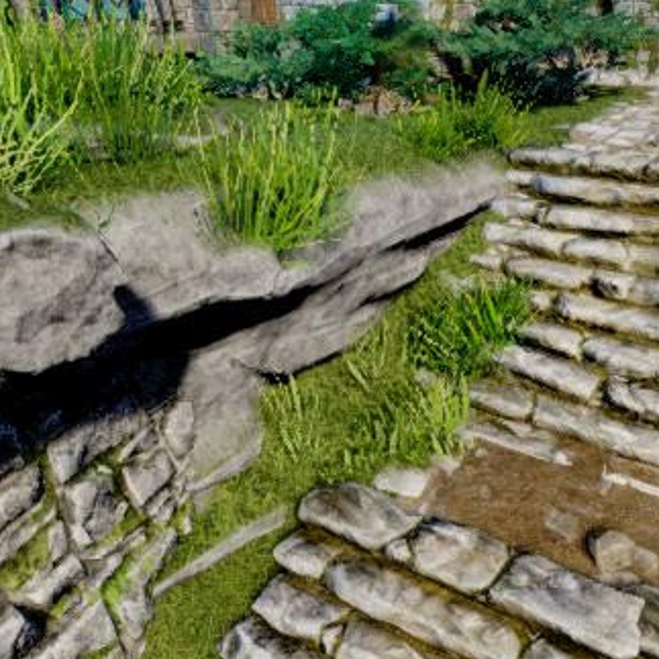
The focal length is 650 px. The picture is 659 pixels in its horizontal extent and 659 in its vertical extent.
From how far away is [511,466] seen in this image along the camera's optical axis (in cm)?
495

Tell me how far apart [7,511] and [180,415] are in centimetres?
151

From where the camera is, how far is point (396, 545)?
4.42 metres

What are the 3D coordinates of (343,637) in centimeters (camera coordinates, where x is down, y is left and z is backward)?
(209, -10, -422)

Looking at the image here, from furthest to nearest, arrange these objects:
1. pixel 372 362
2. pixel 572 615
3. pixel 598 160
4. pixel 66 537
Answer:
1. pixel 598 160
2. pixel 372 362
3. pixel 66 537
4. pixel 572 615

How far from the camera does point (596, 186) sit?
646cm

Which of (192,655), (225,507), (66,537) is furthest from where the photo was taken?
(225,507)

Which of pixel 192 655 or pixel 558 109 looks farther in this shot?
pixel 558 109

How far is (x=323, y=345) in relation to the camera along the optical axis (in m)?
5.91

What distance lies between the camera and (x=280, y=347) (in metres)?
5.66

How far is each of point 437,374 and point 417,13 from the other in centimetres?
505

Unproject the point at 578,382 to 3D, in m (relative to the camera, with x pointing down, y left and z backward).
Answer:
(0.45, -2.11, -5.23)

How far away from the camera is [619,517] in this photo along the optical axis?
14.2 ft

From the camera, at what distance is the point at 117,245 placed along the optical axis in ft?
14.9

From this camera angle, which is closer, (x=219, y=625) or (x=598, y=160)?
(x=219, y=625)

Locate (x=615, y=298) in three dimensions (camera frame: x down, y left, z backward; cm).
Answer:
(-28, -264, -576)

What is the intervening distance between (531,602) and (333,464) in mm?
2133

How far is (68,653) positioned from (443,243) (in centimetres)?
471

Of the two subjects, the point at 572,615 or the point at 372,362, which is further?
the point at 372,362

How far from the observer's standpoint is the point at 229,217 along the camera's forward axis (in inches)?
191

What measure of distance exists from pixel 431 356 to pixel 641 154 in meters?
3.32

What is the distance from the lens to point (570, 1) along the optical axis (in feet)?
27.6

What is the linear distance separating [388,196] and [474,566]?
3.05 meters
